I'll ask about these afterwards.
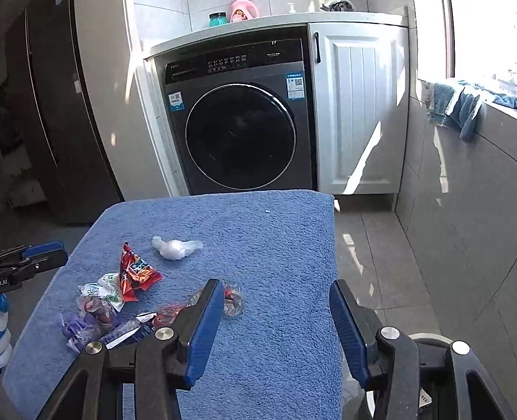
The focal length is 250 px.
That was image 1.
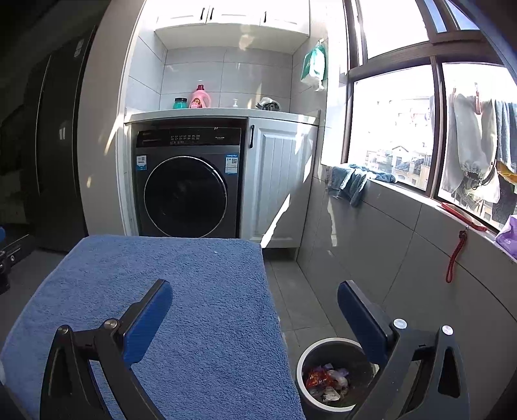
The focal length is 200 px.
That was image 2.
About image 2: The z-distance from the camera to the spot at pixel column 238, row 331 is 30.1 centimetres.
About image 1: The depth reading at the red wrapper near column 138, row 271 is 35.0 centimetres.
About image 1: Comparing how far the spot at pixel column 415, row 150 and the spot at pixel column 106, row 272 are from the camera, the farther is the spot at pixel column 415, row 150.
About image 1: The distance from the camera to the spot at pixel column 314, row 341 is 26.4 centimetres.
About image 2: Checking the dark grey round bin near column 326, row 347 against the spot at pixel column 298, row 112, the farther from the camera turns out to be the spot at pixel column 298, row 112.
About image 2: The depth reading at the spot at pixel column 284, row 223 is 123.1 centimetres.
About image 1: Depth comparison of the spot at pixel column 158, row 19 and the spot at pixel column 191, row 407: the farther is the spot at pixel column 158, row 19.
